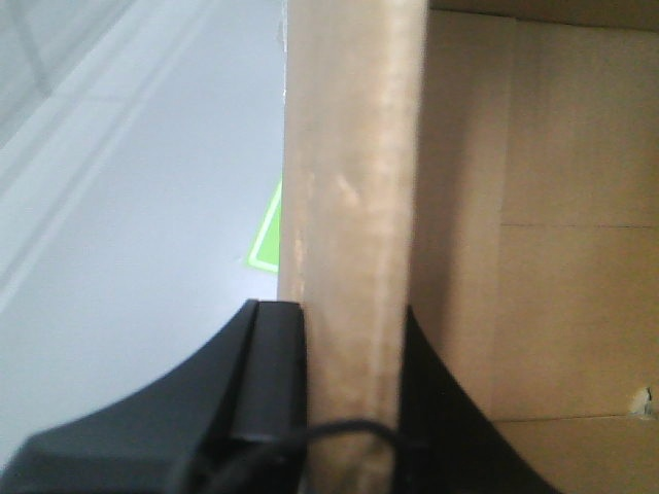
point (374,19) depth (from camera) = 8 centimetres
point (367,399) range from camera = 8 centimetres
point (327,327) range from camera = 9 centimetres
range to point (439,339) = 32 centimetres
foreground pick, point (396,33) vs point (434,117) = point (396,33)
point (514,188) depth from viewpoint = 33 centimetres
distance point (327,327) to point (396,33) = 5 centimetres
